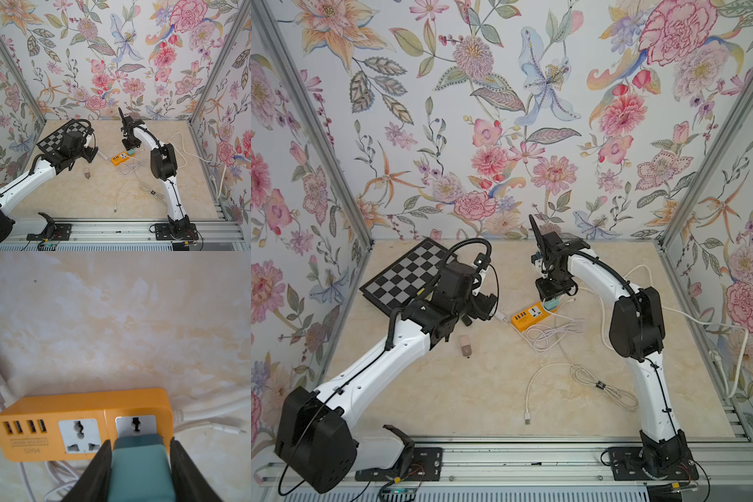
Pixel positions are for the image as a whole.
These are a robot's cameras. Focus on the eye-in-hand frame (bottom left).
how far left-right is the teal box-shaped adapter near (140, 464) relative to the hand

I'd say 0.1 centimetres left.

